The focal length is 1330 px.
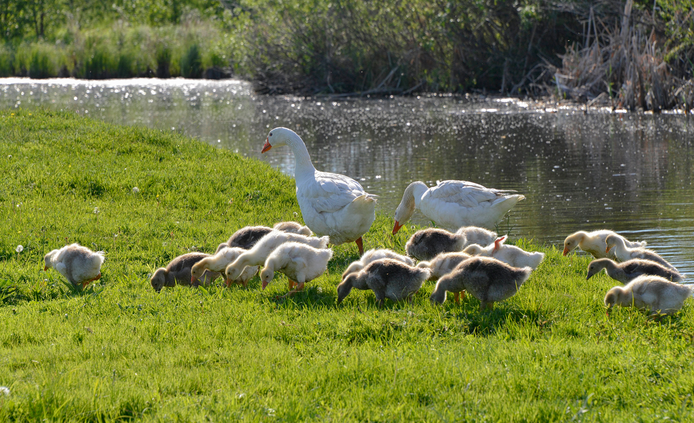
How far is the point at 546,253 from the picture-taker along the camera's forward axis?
16.1 metres

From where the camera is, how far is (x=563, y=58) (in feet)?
192

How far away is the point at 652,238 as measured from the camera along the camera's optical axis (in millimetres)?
19328

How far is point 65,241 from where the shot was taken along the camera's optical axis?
54.5 feet

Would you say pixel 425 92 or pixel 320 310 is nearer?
pixel 320 310

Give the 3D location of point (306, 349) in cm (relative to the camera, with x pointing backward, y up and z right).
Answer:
(-1019, -105, -31)

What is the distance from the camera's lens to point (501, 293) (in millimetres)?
11273

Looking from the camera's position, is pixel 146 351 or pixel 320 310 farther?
pixel 320 310

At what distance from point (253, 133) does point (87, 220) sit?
26.7 metres

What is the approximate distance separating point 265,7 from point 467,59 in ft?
48.5

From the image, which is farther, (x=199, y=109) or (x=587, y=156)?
(x=199, y=109)

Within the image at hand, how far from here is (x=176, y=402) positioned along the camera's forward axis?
8.33 metres

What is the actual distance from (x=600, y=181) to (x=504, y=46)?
4145cm

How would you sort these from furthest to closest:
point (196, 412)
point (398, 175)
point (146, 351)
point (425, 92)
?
point (425, 92)
point (398, 175)
point (146, 351)
point (196, 412)

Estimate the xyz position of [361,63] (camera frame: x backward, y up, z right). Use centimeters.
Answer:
(-7225, 804, 77)

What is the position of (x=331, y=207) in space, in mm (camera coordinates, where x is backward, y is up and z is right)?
(-16359, 50, -196)

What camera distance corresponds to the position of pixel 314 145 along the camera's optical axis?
134 feet

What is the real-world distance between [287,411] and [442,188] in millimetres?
10087

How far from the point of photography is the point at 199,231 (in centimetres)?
1797

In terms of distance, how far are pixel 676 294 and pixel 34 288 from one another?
6.41 meters

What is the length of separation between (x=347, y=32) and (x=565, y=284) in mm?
59935

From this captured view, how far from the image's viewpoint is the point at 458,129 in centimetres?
4606

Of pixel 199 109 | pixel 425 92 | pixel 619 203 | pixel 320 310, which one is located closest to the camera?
pixel 320 310
